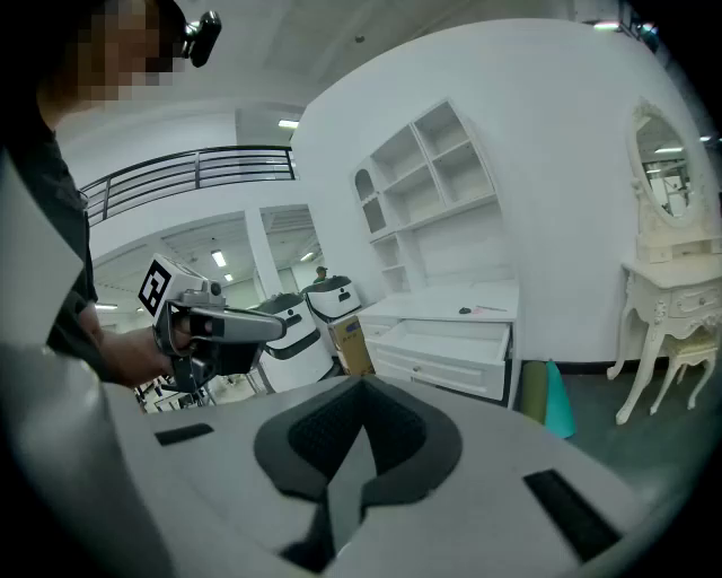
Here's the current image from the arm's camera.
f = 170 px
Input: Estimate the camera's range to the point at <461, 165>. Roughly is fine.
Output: I'd say 0.89 m.
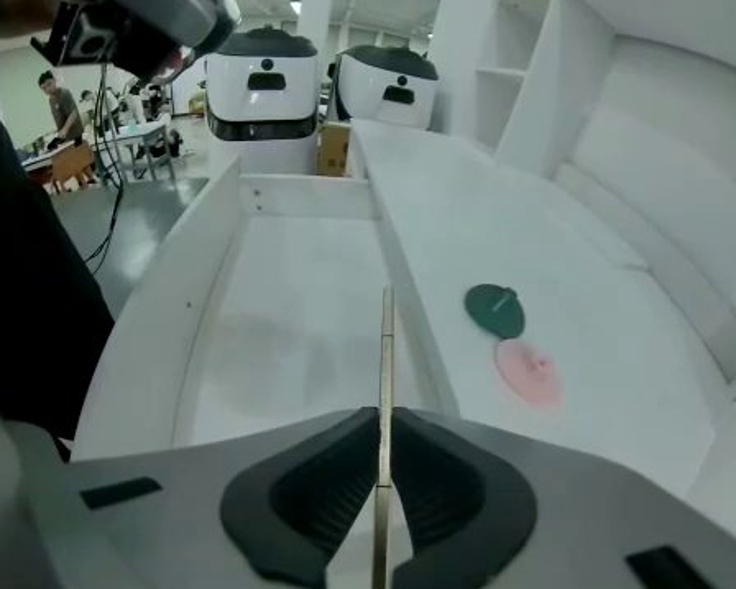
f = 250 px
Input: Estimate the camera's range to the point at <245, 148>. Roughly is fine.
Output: I'd say 1.03 m.
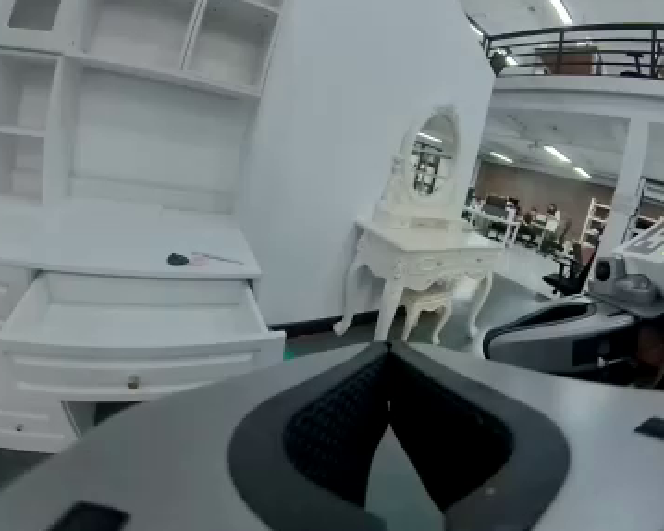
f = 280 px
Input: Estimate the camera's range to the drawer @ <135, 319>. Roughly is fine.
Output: I'd say 0.68 m.
